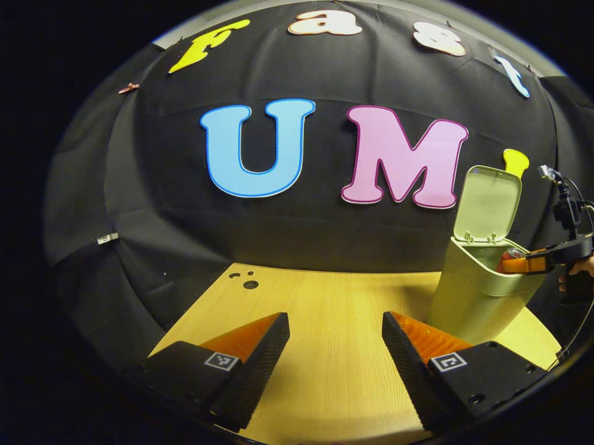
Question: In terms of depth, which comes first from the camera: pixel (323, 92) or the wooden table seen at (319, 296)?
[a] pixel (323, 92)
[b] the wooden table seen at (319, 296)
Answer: a

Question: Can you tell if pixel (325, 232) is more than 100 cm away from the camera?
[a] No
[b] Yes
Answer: a

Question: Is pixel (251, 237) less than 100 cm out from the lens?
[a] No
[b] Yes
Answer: b

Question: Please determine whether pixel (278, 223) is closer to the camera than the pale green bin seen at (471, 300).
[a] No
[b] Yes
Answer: a

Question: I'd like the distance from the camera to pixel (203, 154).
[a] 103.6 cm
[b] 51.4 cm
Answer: b

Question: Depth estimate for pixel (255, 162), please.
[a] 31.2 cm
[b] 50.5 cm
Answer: b

